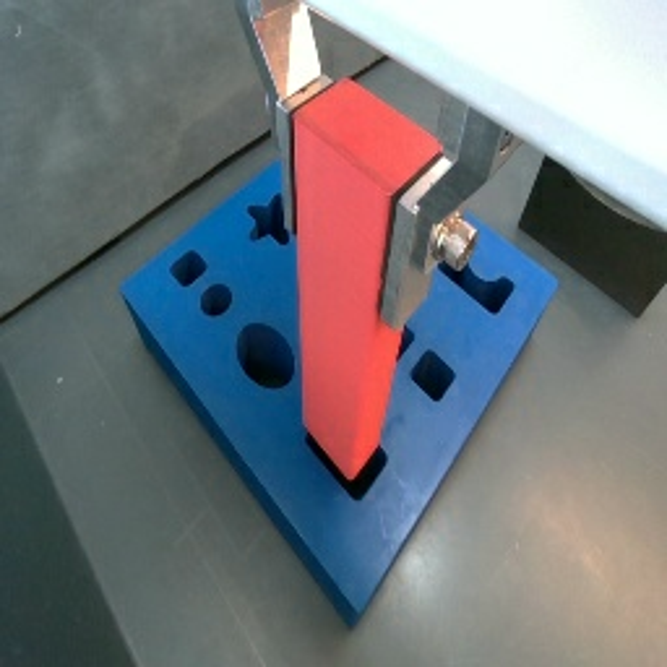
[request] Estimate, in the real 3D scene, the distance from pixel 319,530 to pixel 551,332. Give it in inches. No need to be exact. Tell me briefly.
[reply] Roughly 9 inches.
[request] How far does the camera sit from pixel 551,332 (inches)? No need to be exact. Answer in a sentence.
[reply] I'd say 13 inches.
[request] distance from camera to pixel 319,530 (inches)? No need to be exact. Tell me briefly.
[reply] Roughly 9 inches.
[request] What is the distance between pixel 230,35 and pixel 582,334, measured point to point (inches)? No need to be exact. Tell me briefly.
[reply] Looks like 16 inches.
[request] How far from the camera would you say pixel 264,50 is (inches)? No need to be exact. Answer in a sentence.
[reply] Pixel 264,50 sits about 5 inches away.
